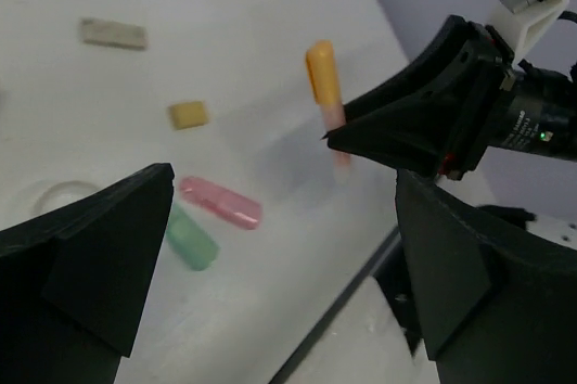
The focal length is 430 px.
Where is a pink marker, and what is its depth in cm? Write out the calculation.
Pixel: (234, 207)
Edges: (179, 183), (260, 220)
Size in the image = sqrt((260 - 179)^2 + (220 - 183)^2) = 89 px
Real size: about 8.6 cm
Distance from the camera = focal length * real size / size in the image = 430 * 8.6 / 89 = 41.6 cm
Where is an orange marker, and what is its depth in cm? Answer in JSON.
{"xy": [321, 65], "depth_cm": 28.6}
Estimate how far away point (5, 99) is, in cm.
30.1
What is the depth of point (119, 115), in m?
0.356
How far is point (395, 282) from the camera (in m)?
0.517
